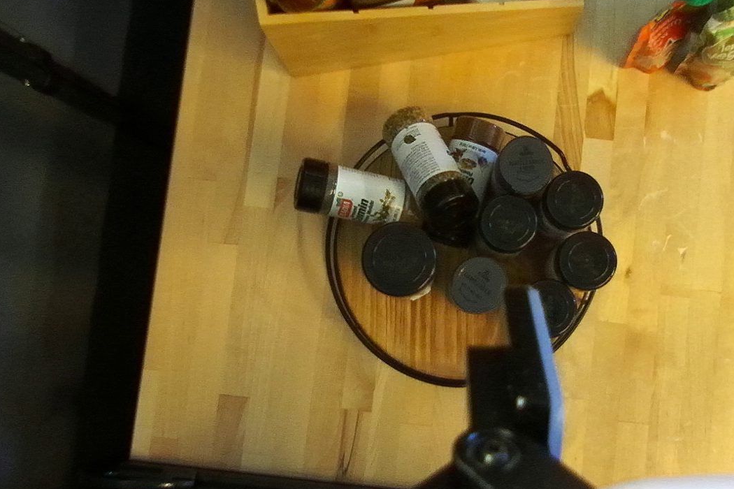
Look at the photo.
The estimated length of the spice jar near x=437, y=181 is 13.3 centimeters.
